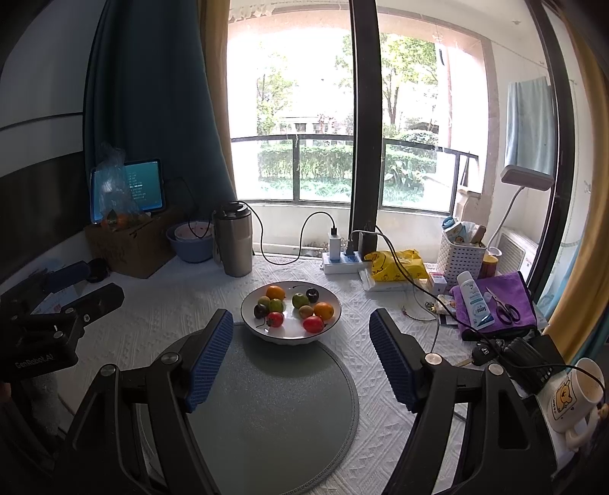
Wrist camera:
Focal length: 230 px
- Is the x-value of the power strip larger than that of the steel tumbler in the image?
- Yes
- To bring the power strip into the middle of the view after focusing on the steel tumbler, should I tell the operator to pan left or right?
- Right
